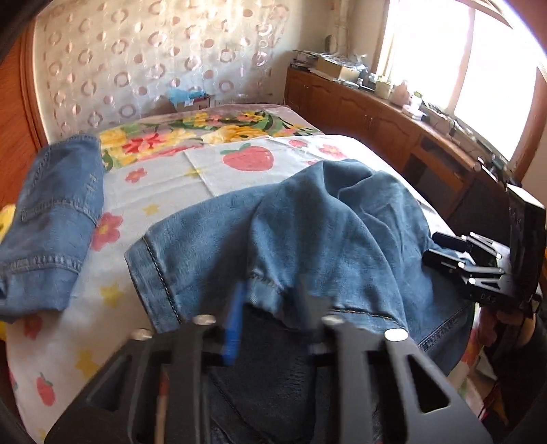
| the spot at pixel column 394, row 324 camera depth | 10.0 cm |
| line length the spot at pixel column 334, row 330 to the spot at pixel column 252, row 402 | 7.4 cm |
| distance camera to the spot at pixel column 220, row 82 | 154.8 cm |
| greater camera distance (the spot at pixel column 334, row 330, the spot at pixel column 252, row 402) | The spot at pixel column 252, row 402 |
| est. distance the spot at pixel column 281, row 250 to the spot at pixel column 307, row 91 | 198.9 cm |
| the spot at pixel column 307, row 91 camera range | 160.6 cm |
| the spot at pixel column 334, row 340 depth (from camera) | 6.6 cm |
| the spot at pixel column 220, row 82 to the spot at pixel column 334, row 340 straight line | 207.8 cm |
